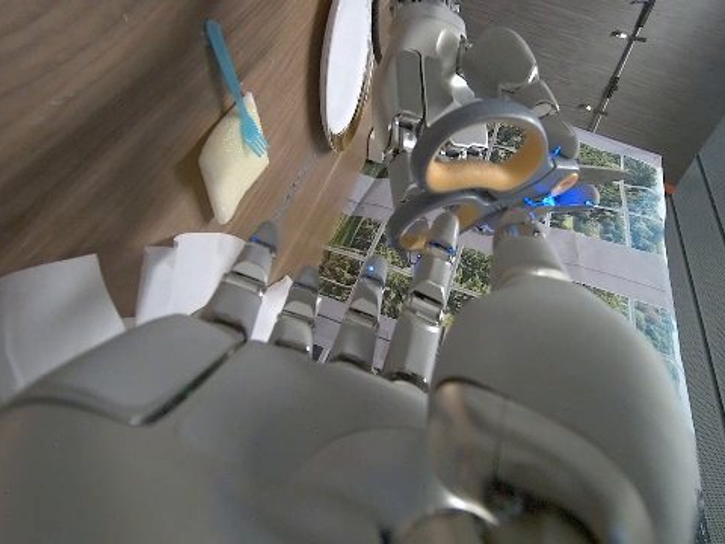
The distance from the blue fork seen at (237, 94) to the sponge seen at (230, 159) is 5.6 centimetres.
The image puts the sponge seen at (230, 159) at a depth of 34.0 centimetres.
Relative to the camera, the blue fork seen at (237, 94) sits at a depth of 33.6 centimetres.
Weighing the spot at (106, 157) against the spot at (287, 203) for camera distance, the nearer is the spot at (106, 157).
From where the picture was taken, the spot at (127, 85) is about 24.5 centimetres away.
Taking depth into account, the spot at (287, 203) and the spot at (642, 154) are 114.1 centimetres apart.
The distance from the camera to the spot at (567, 227) is 82.7 centimetres.
